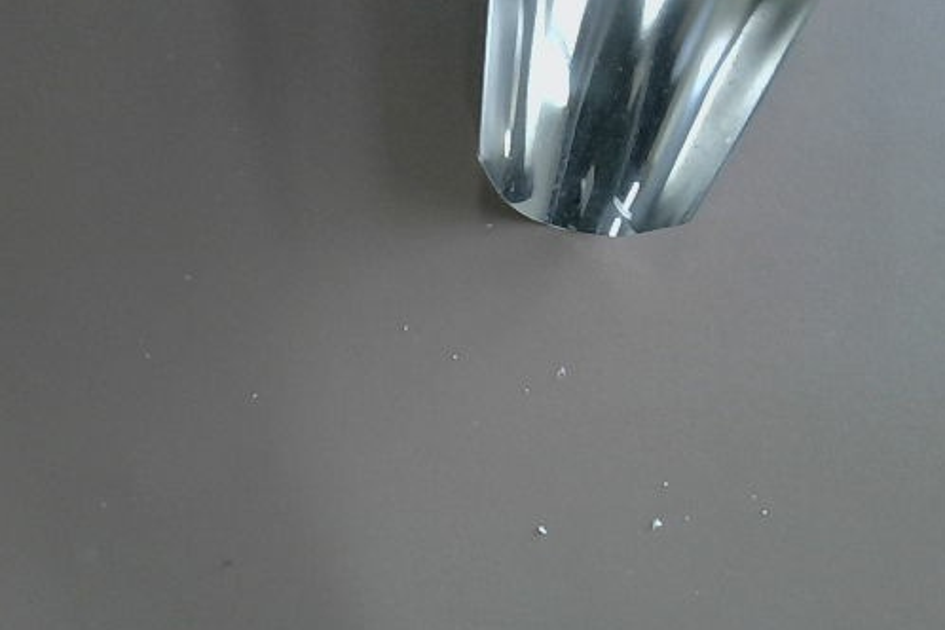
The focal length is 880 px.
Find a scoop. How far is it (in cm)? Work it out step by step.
Position in the image: (661, 31)
Opposite edges: (486, 33), (786, 51)
Size in pixels = sqrt((786 - 486)**2 + (51 - 33)**2) = 301 px
True size ~ 8.8 cm
Depth = focal length * true size / size in pixels = 880 * 8.8 / 301 = 25.7 cm
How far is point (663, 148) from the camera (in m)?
0.267
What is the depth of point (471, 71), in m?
0.282
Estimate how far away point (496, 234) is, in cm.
28.8
